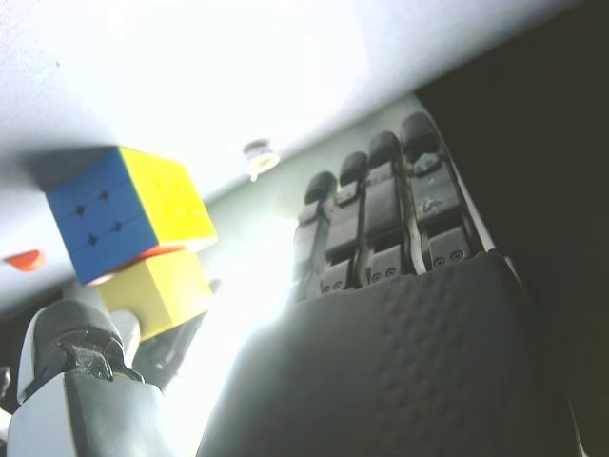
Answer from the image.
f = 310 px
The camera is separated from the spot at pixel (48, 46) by 14.7 centimeters.
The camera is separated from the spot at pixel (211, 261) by 51.4 centimeters.
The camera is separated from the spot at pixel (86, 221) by 25.9 centimeters.
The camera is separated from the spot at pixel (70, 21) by 14.1 centimeters.
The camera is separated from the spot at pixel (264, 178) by 49.0 centimeters.
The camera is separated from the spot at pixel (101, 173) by 25.5 centimeters.
